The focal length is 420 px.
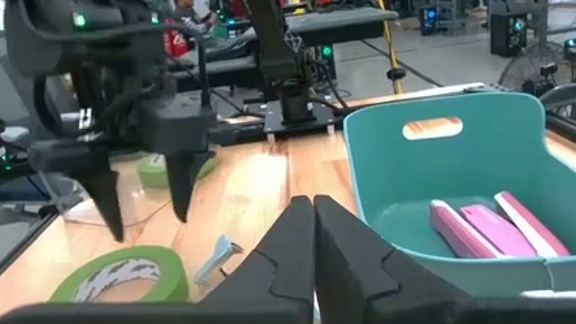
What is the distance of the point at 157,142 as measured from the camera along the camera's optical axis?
0.33 meters

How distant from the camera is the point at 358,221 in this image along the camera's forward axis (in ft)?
0.29

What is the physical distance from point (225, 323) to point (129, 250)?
1.416 ft

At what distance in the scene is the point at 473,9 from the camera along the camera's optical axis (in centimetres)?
532.9

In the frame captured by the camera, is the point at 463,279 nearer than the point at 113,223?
Yes

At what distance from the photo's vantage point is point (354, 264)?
0.07m

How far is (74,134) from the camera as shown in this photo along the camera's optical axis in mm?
335

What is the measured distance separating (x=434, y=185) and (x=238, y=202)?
0.799 ft

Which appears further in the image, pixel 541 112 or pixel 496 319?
pixel 541 112

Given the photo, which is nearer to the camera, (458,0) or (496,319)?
(496,319)

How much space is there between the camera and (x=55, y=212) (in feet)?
1.99

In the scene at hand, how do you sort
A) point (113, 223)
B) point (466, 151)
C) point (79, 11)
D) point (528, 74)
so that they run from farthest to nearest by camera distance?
point (528, 74), point (466, 151), point (113, 223), point (79, 11)

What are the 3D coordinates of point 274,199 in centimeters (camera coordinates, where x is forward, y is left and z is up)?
(54.8, 1.7, -4.8)

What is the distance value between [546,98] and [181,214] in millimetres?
567

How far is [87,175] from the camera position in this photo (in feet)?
1.11

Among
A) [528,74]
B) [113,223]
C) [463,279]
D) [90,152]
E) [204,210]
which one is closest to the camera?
[463,279]

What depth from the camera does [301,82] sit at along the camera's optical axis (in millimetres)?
742

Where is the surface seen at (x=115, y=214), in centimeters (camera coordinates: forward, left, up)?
(37.3, 15.4, -4.6)

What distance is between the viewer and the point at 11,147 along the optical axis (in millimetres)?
812

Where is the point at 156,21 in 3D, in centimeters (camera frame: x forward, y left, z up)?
(36.1, 11.6, 12.3)

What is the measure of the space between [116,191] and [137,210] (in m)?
0.18

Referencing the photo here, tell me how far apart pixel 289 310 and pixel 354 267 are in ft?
0.12

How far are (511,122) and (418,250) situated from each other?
0.16 meters
